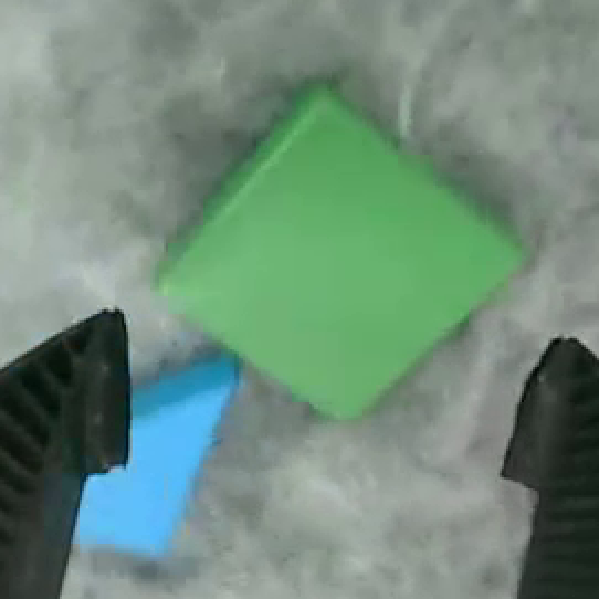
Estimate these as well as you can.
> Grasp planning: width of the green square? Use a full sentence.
The width across the green square works out to 3.7 centimeters.
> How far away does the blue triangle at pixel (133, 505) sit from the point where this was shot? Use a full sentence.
The blue triangle at pixel (133, 505) lies at roughly 14.9 centimeters from the camera.
